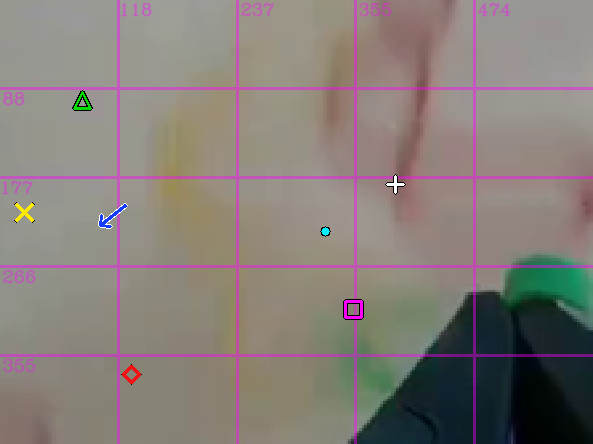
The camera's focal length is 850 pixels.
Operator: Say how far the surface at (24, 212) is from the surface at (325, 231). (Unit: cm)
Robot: 8.1 cm
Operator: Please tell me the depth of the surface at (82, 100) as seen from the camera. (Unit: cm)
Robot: 24.1 cm
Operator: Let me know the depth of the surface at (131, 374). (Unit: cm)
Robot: 23.9 cm
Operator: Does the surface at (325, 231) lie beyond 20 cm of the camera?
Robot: Yes
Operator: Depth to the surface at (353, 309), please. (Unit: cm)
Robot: 24.6 cm
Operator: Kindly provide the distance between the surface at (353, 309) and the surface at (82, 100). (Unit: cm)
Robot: 9.6 cm
